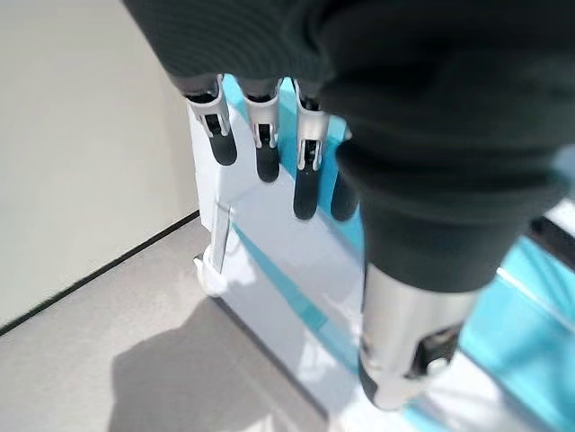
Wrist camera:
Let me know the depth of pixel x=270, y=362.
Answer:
667 mm
